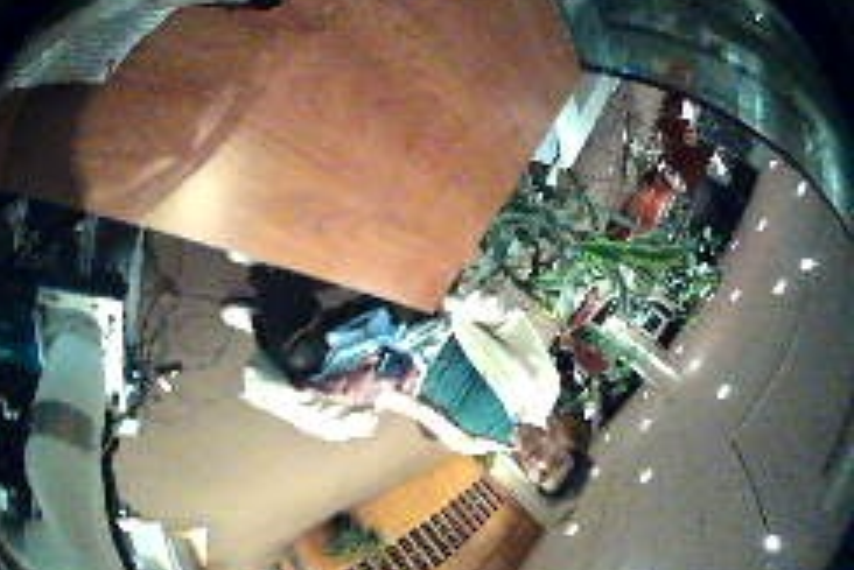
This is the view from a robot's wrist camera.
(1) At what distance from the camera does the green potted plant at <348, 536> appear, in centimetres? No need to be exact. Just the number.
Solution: 317
